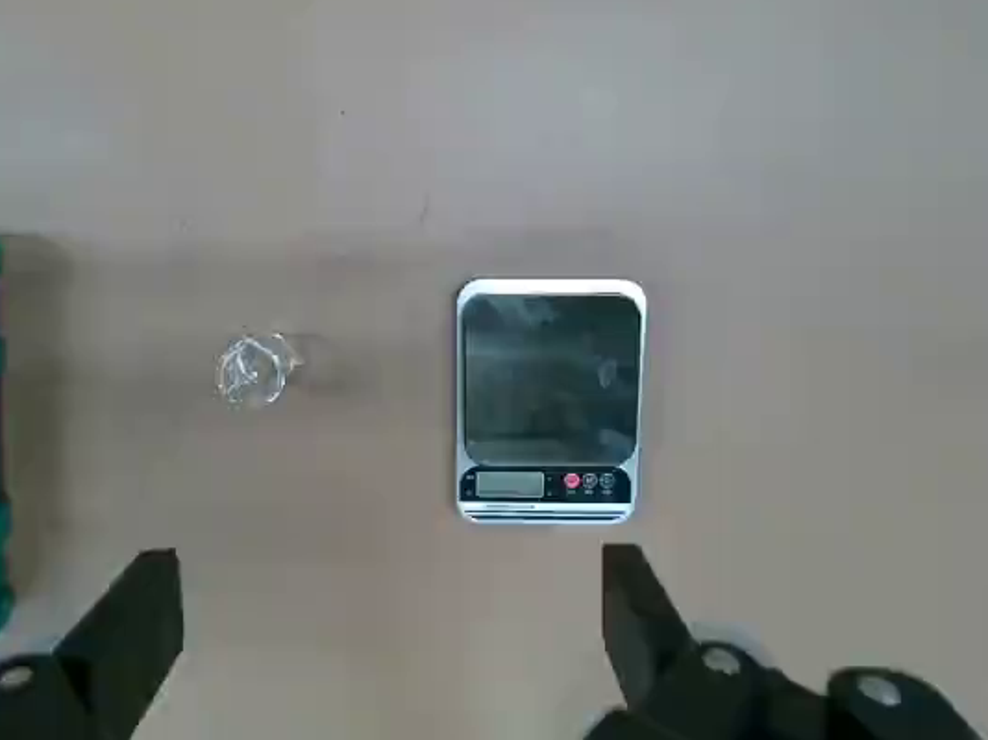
> To grab the scale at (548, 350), do I steer left or right?
(A) left (B) right
(B)
> If the gripper moves 600 mm in the direction it points, is it still short of the scale, or not?
(A) Yes (B) No
(B)
